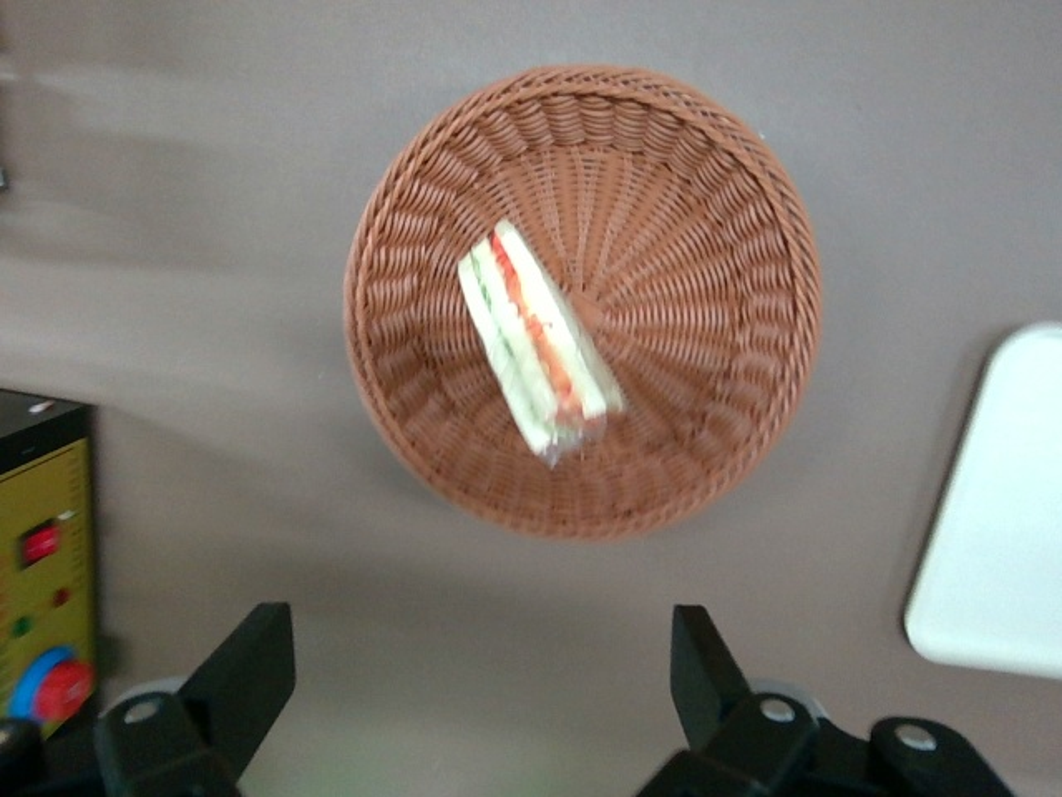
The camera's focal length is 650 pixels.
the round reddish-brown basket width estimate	29 centimetres
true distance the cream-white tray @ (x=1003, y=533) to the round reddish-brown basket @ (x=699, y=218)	33 centimetres
